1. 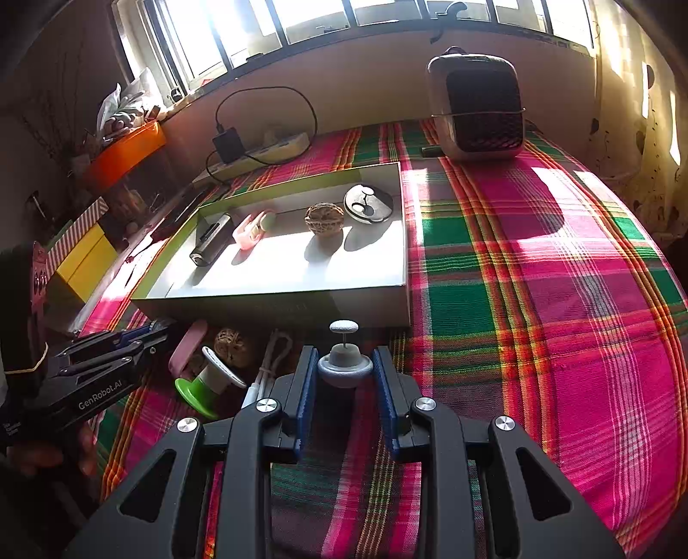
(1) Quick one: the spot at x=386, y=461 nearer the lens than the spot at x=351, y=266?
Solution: yes
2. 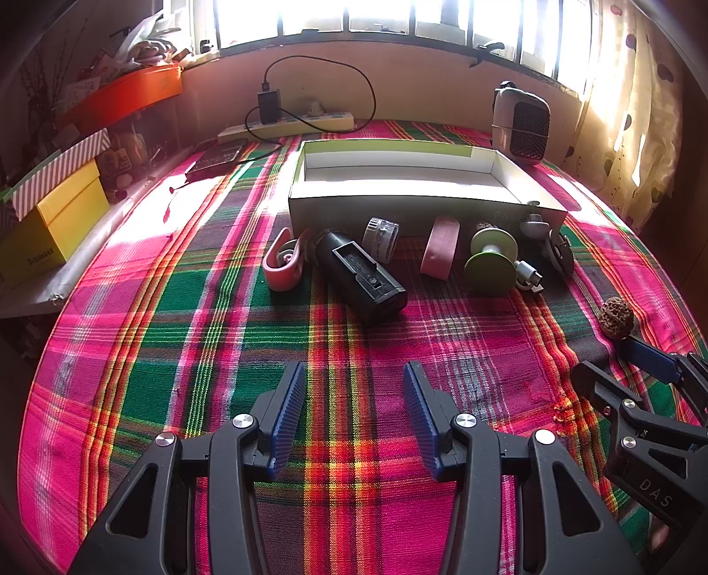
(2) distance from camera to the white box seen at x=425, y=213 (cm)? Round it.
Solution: 19 cm
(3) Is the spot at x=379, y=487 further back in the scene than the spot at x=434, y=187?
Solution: no
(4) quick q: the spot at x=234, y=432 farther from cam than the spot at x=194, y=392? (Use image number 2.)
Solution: no
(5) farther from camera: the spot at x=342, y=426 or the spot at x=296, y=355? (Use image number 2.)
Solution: the spot at x=296, y=355
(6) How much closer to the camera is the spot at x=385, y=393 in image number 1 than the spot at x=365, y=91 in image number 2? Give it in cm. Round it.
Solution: 38 cm
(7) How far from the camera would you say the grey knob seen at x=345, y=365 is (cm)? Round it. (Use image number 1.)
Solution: 11 cm
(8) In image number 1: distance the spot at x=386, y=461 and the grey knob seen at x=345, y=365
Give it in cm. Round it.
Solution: 5 cm
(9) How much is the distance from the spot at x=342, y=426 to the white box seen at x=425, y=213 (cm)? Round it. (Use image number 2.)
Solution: 15 cm
